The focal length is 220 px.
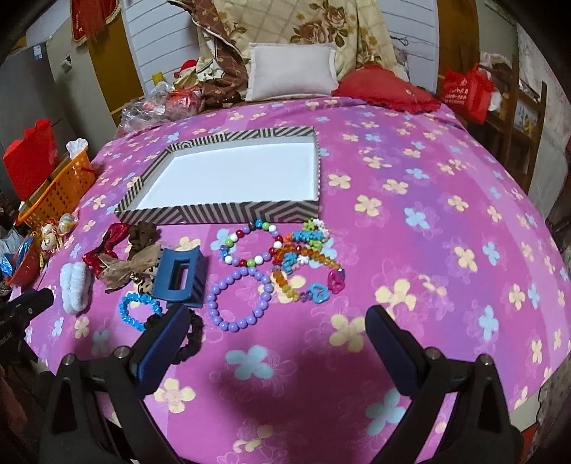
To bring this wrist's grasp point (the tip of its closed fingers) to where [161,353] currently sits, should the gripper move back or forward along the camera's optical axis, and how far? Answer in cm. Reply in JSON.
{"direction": "back", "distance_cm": 5.8}

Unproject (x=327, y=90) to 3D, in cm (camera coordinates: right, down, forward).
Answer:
(21.5, -64.2, 72.9)

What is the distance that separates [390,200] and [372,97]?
1.807 ft

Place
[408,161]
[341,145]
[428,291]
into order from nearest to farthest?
[428,291]
[408,161]
[341,145]

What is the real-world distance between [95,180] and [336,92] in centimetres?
94.1

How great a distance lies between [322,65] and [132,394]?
3.629 feet

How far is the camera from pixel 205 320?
0.663ft

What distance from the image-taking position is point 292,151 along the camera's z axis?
0.379 metres

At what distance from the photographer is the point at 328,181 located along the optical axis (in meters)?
0.314

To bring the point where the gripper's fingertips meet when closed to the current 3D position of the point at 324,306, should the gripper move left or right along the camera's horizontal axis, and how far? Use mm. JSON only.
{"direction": "right", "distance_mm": 45}

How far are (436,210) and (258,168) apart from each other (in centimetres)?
29.6

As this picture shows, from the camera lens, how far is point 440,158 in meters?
0.338

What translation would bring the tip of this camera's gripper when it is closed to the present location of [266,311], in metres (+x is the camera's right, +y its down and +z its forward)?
(-0.010, 0.027, 0.073)

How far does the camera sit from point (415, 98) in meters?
0.496

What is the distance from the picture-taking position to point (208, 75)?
740 mm

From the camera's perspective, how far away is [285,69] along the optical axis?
2.379 ft

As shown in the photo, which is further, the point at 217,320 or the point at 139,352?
the point at 217,320

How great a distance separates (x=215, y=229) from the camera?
0.280 m

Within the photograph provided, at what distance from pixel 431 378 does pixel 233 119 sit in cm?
68.1

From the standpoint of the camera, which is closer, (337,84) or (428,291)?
(428,291)

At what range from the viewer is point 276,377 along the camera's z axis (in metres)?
0.161

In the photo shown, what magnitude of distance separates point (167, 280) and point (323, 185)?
24.5 centimetres

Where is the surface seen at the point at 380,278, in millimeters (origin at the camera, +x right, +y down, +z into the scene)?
(109, 35, 205)

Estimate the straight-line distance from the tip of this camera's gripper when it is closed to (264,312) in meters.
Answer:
0.079

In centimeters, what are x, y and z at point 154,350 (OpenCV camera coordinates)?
(-4.6, 4.0, 6.7)

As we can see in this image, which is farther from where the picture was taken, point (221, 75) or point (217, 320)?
point (221, 75)

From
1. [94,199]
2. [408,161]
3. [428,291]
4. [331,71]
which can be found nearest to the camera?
[428,291]
